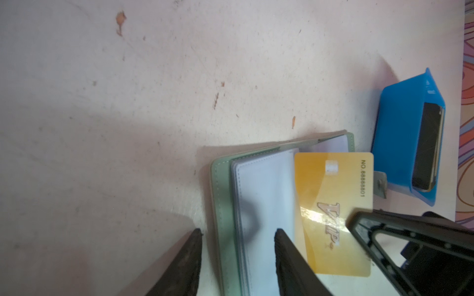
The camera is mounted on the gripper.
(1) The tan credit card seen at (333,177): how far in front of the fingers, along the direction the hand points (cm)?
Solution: About 3.5 cm
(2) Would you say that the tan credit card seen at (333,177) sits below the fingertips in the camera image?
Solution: No
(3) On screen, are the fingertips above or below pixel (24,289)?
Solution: Above
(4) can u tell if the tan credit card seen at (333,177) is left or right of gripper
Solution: Right
